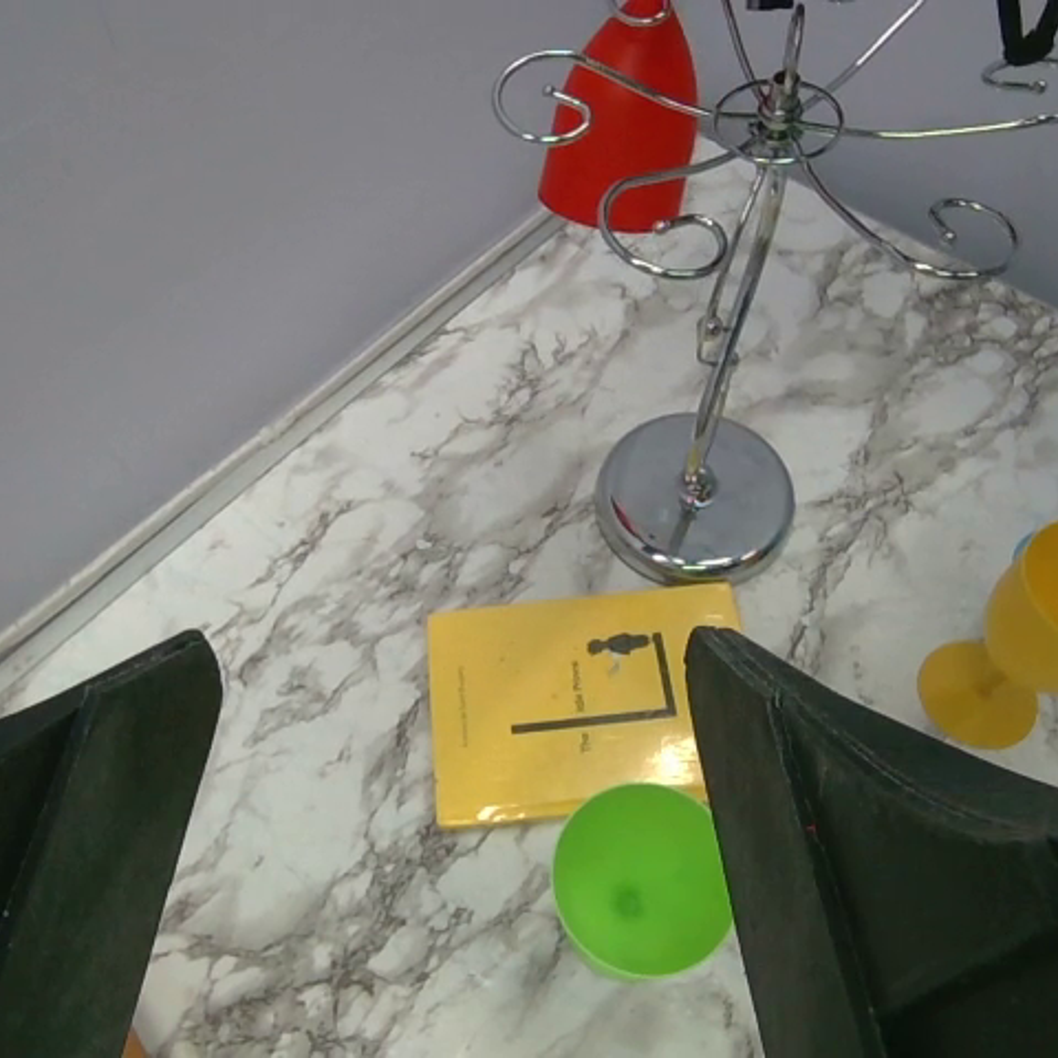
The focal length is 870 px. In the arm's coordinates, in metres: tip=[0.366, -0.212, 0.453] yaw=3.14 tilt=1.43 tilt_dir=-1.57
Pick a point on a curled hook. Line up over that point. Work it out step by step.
Curled hook: at (649, 177)
Spot straight below the gripper: (531, 950)
Offset right in the picture ≈ 0.081 m
Offset up in the picture ≈ 0.322 m
Picture right, in the arm's axes = (cos(yaw), sin(yaw)) = (cos(3.14), sin(3.14)) = (-1.000, 0.002)
Picture up, in the arm's axes = (-sin(yaw), cos(yaw)) = (-0.002, -1.000)
Move = offset right · picture right + offset up · picture up = 0.081 · (-1.000, 0.002) + 0.322 · (-0.002, -1.000) = (-0.082, -0.322) m
Goal = tip + move = (0.366, -0.212) + (-0.082, -0.322) = (0.284, -0.534) m
Length of the move = √((-0.082)² + (-0.322)²) = 0.332 m
Lined up before the move (within 0.02 m)? 0.332 ≥ 0.02, so no
